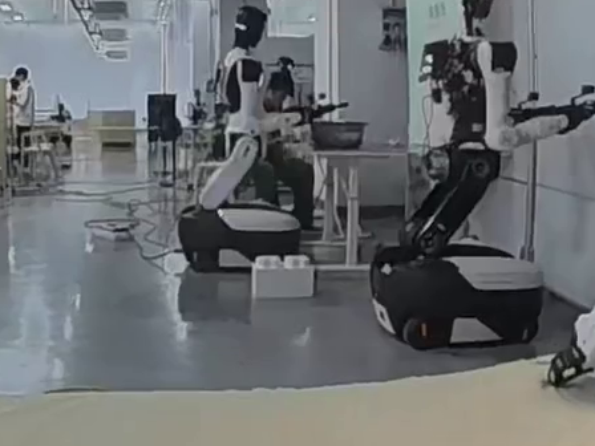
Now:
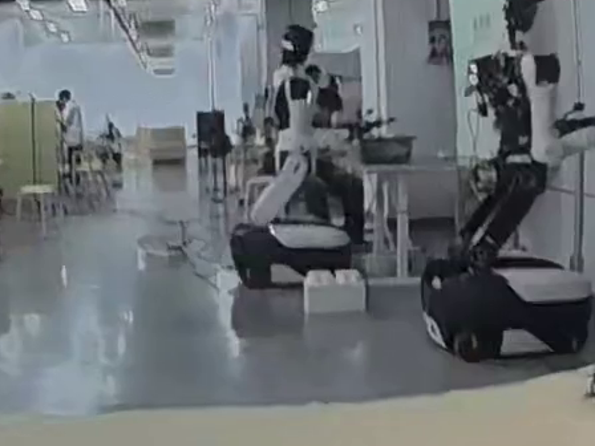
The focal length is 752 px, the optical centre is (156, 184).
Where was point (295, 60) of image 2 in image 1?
[248, 42]
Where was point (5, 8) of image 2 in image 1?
out of view
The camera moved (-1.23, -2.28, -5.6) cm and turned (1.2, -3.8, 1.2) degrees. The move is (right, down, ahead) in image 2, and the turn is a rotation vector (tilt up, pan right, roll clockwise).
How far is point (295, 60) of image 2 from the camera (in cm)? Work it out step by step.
In image 1: (248, 42)
Lens distortion: small
With the camera's turn undone = (248, 42) rotated by (-1.2, 3.8, -1.2) degrees = (296, 54)
Shift in y = 54 - 60 = -6 px, too small to triangulate
Estimated depth ≈ 441.9 cm
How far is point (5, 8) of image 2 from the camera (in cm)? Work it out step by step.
In image 1: out of view, so can't triangulate
Estimated depth ≈ 786.7 cm
